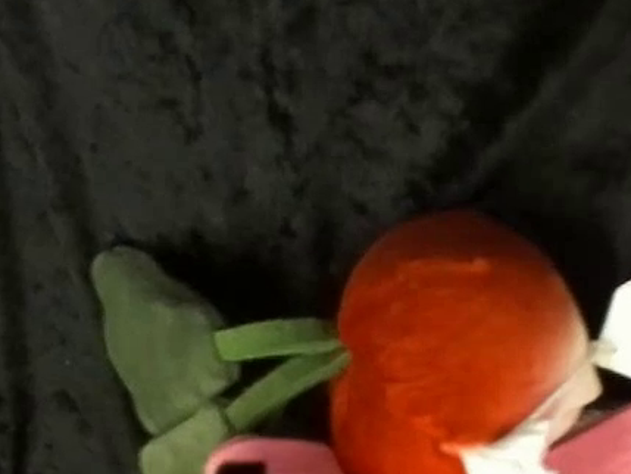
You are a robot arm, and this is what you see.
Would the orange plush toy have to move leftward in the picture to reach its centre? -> yes
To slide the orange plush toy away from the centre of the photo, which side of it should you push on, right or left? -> left
